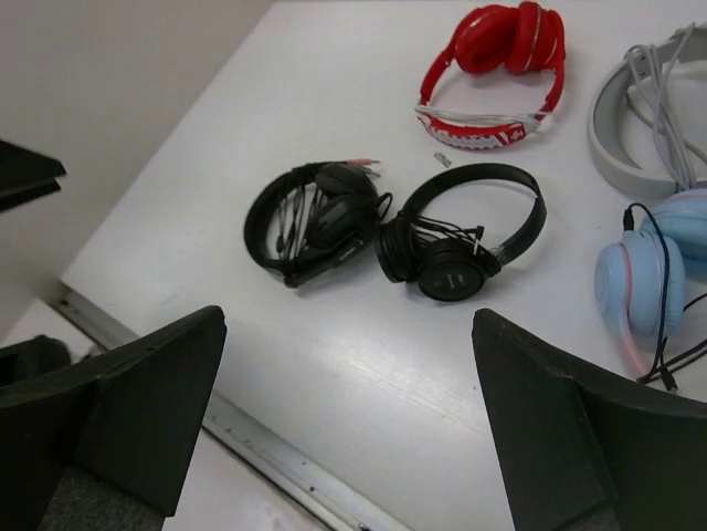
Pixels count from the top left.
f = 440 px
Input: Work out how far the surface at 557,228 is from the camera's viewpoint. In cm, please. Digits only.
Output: 45.9
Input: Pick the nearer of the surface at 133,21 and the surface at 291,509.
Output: surface at 291,509
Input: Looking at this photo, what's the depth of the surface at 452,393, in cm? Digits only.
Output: 42.0
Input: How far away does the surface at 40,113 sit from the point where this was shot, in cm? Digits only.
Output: 63.7
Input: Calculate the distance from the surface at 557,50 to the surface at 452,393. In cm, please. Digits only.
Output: 42.2
